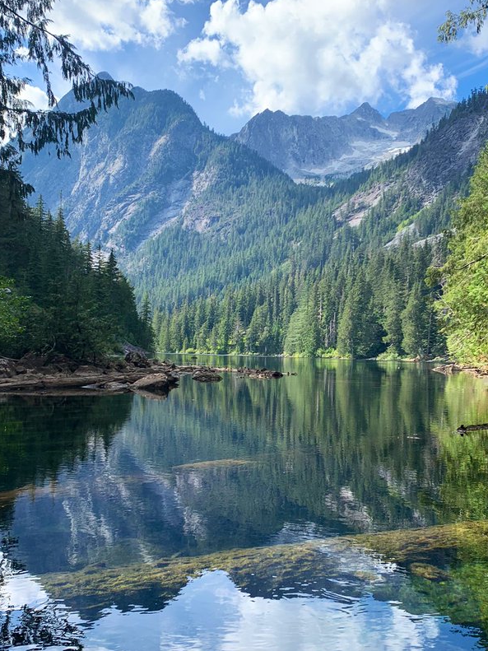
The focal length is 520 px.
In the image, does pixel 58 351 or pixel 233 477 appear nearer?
pixel 233 477

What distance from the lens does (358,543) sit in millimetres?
7601

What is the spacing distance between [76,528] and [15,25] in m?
8.68

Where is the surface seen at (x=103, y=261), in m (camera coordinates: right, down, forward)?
(-17.57, -7.75, 66.19)

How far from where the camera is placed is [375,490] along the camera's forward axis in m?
10.7

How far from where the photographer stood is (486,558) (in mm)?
6625

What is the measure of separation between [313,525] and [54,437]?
35.4 feet

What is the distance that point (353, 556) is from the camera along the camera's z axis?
7.08 m

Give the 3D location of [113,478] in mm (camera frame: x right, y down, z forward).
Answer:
(-3029, 3594, 11874)

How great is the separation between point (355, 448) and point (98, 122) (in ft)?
36.5

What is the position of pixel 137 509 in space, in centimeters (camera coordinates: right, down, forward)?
(-200, 349, 955)

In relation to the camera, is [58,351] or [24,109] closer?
[24,109]

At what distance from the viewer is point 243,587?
6224 mm

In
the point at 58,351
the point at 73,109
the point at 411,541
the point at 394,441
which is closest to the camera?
the point at 411,541

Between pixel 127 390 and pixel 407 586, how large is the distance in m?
30.3

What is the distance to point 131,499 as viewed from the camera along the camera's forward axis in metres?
10.2

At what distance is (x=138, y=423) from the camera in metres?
20.7

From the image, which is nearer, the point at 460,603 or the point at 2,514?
the point at 460,603

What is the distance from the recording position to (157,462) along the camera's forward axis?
546 inches

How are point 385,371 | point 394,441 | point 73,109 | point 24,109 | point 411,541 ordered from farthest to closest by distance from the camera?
point 385,371 > point 394,441 > point 73,109 > point 24,109 > point 411,541

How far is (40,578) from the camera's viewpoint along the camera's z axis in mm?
6237

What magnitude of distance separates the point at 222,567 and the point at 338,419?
54.2 feet

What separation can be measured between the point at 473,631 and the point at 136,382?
3366 cm
